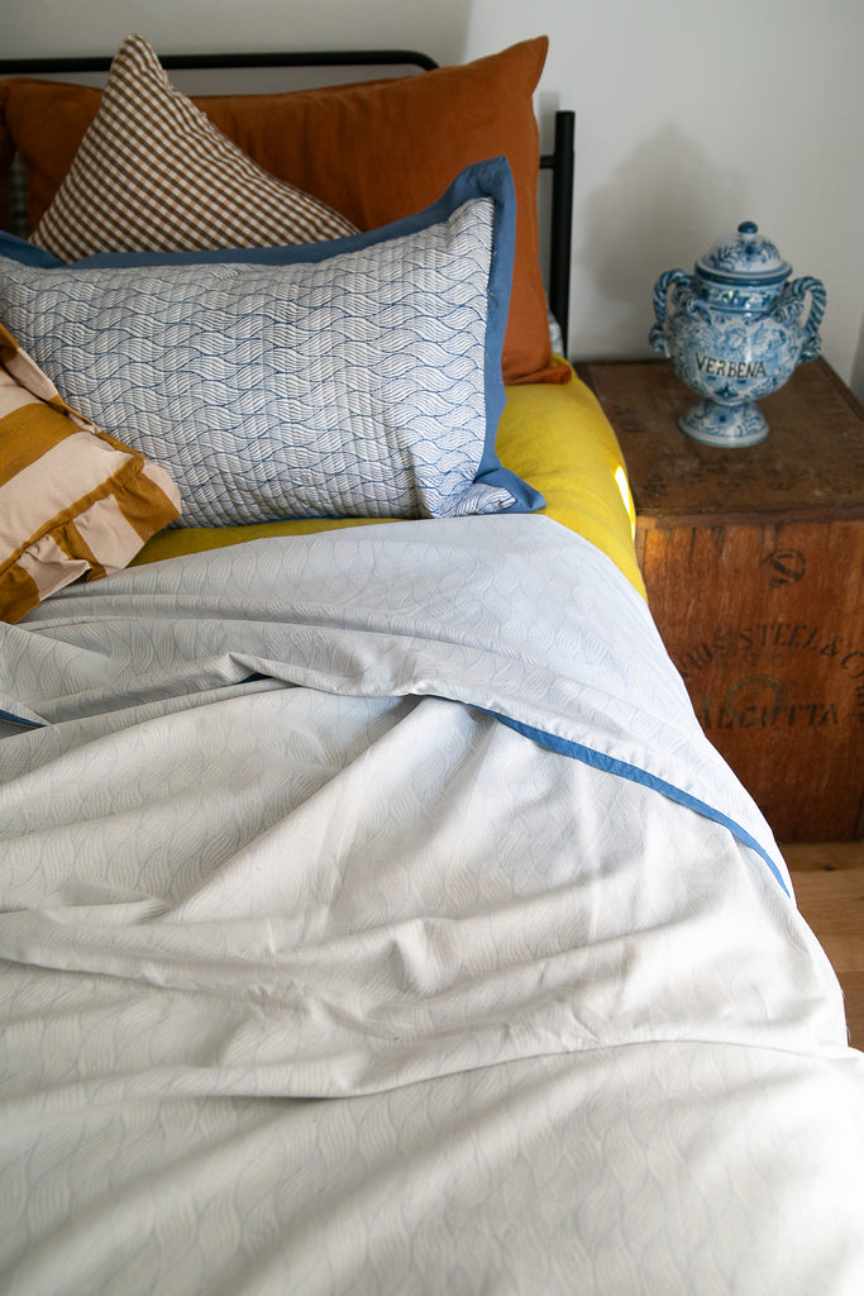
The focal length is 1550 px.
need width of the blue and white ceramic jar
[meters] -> around 0.22m
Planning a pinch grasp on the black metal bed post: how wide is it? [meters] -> around 0.03m
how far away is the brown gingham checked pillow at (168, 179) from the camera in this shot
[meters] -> around 1.93m
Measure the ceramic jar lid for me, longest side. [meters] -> around 0.11m
